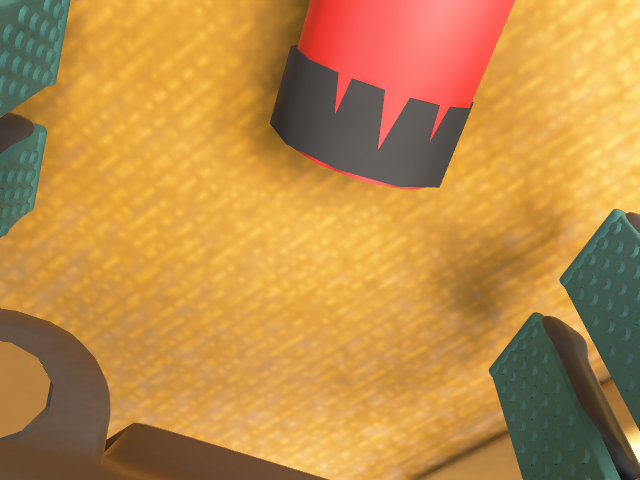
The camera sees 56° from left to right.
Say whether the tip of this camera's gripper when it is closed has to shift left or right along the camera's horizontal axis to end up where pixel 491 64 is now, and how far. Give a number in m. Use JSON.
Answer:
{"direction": "right", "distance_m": 0.038}

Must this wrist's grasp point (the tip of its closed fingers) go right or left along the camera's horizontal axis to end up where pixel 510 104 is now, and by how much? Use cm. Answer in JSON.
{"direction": "right", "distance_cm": 4.3}

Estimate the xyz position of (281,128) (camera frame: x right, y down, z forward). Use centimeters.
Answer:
(-0.7, -2.0, 11.1)

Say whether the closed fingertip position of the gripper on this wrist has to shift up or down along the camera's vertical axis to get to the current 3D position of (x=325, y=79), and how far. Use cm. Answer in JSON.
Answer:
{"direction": "up", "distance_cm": 2.0}

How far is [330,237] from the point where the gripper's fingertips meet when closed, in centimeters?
2.2

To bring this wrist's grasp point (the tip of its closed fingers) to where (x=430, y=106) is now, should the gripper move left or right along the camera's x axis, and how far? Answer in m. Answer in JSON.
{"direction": "right", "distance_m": 0.019}

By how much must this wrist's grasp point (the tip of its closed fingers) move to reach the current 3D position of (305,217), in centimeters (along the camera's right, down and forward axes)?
(-0.3, 0.2, 1.8)

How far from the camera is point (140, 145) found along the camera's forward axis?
0.14m

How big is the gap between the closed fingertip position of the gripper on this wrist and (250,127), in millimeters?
25

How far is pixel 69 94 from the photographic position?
0.13 m

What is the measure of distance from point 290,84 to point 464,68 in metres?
0.03

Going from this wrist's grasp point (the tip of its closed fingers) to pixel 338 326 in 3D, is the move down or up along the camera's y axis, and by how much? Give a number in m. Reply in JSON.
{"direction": "down", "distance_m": 0.030}

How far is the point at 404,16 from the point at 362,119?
17mm

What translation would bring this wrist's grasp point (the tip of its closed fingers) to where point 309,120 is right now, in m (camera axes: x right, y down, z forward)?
(-0.001, -0.013, -0.025)

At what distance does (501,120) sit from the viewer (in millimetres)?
137

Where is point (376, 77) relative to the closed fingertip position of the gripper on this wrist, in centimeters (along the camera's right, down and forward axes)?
(1.0, -1.9, -3.2)

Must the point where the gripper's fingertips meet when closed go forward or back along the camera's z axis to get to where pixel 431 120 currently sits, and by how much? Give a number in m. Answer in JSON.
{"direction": "back", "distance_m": 0.028}

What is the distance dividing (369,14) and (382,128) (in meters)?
0.02

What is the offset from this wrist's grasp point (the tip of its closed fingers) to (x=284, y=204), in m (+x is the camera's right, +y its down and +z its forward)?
(-0.008, -0.001, 0.016)

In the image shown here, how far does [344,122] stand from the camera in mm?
101
